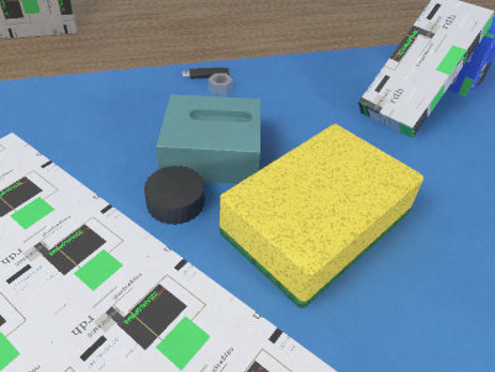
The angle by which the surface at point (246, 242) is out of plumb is 1°.
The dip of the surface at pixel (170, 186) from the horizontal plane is 0°.
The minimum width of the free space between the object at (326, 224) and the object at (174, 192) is 0.7 inches.
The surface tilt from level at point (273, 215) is 0°.
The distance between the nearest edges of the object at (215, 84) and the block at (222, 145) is 1.9 inches.
